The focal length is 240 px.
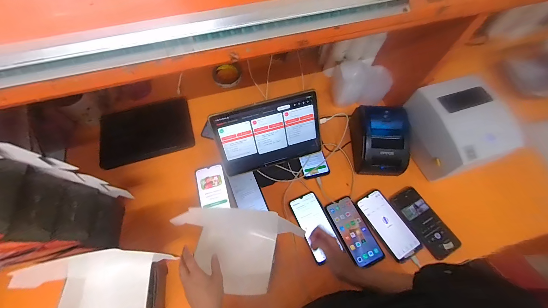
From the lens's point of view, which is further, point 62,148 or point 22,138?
point 62,148

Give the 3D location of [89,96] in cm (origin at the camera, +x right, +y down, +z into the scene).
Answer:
(-56.1, -17.6, 72.7)

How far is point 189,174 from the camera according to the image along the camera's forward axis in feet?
2.263

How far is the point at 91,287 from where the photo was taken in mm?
520

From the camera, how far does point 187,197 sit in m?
0.674

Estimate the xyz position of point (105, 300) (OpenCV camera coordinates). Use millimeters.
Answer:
(-374, 326, 534)

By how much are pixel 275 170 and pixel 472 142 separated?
2.138 ft

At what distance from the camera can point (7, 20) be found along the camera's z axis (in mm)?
536

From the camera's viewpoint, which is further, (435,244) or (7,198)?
(435,244)

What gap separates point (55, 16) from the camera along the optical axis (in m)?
0.594

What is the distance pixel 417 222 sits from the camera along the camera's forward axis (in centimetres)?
61.4

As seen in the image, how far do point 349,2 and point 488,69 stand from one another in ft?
3.828

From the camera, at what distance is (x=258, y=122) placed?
0.558 meters

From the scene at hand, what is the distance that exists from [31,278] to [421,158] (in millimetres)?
909

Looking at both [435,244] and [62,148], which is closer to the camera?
[435,244]

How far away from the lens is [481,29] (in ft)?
3.066

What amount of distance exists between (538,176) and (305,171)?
76.7 centimetres

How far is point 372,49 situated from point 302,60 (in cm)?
22.0

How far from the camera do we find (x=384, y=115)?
2.137ft

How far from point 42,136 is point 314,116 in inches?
28.25

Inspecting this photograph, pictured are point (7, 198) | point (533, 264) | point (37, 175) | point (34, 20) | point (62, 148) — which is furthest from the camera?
point (533, 264)

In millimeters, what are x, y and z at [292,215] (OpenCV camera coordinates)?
(48, 159, 621)

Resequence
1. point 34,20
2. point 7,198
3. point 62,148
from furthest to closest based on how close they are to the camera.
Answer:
point 62,148, point 34,20, point 7,198
